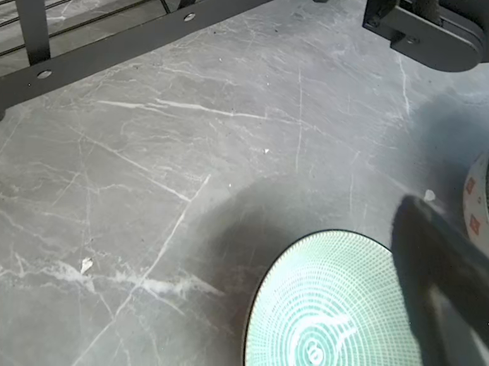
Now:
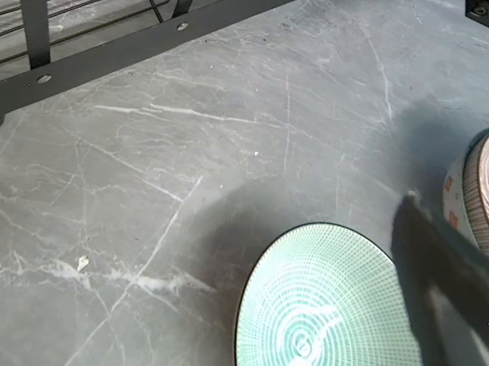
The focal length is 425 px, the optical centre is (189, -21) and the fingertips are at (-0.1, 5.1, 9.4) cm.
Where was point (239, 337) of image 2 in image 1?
[249, 344]
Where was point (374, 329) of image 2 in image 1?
[389, 337]
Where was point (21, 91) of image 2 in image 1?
[19, 89]
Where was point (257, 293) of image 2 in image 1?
[268, 299]
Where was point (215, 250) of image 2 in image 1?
[223, 251]
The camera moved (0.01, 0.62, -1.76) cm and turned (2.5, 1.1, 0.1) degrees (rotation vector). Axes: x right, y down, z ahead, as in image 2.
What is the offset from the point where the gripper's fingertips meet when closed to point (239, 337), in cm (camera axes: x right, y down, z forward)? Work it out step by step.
In image 1: (249, 344)
Lens distortion: small
With the camera's turn undone = (249, 344) rotated by (-2.5, -1.1, -0.1) degrees = (244, 376)
Disparity in y = 376 - 337 = 39 px
Pixels from centre = 376 - (-21) = 397 px
Depth = (focal length * move down - pixels from centre * move ahead) / disparity = (425 * 0.62 - 397 * (-1.76)) / 39 = (263.5 - (-698.72)) / 39 = 962.22 / 39 = 24.7 cm
Right of the camera ≈ 2.9 cm
Down from the camera ≈ 19.5 cm
From the fingertips = (right, down, depth) - fingertips = (2.9, 19.5, 24.7) - (-0.1, 5.1, 9.4) = (3.0, 14.4, 15.3) cm
If I closed now, would that point be between the fingertips? no
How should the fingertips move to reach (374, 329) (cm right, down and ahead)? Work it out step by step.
In image 1: (389, 337)
Lens distortion: small
With the camera's turn undone = (389, 337) rotated by (-2.5, -1.1, -0.1) degrees = (387, 366)
Disparity in y = 366 - 329 = 37 px
Pixels from centre = 366 - (-21) = 387 px
Depth = (focal length * move down - pixels from centre * move ahead) / disparity = (425 * 0.62 - 387 * (-1.76)) / 37 = (263.5 - (-681.12)) / 37 = 944.62 / 37 = 25.5 cm
Right of the camera ≈ 11.1 cm
Down from the camera ≈ 19.7 cm
From the fingertips = (right, down, depth) - fingertips = (11.1, 19.7, 25.5) - (-0.1, 5.1, 9.4) = (11.2, 14.6, 16.1) cm
If I closed now, would that point be between the fingertips? no
